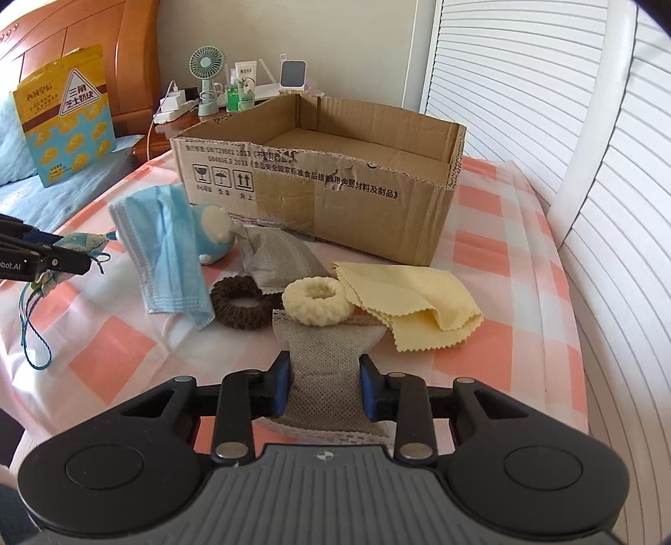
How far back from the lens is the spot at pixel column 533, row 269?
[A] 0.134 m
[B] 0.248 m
B
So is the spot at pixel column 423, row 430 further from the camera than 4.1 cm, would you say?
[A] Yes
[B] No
A
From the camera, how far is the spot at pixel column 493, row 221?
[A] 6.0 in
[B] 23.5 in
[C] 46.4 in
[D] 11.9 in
D
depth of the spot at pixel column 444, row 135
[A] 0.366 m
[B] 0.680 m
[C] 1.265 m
A
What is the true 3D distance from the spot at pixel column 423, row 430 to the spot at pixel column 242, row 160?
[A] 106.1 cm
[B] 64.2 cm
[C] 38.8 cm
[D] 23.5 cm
D
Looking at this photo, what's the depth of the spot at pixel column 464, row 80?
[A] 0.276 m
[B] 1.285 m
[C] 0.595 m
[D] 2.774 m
C
